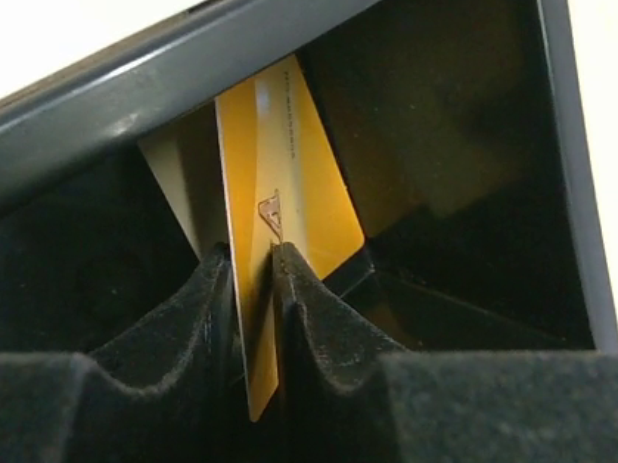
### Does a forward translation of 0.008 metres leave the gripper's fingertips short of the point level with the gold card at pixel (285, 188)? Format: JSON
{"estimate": true}

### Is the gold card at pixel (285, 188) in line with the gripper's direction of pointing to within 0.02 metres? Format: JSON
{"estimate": true}

